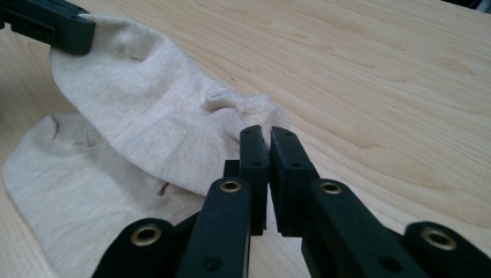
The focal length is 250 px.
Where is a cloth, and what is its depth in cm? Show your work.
Position in the image: (115, 165)
Opposite edges: (26, 220), (192, 64)
Span in the image = √((192 - 26)² + (220 - 64)²) = 228 px
True span ≈ 14.0 cm
Distance = focal length × true span / span in the image = 250 × 14.0 / 228 = 15.4 cm
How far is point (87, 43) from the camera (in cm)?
16.0
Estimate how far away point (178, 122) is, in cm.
13.4
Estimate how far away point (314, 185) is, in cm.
7.2
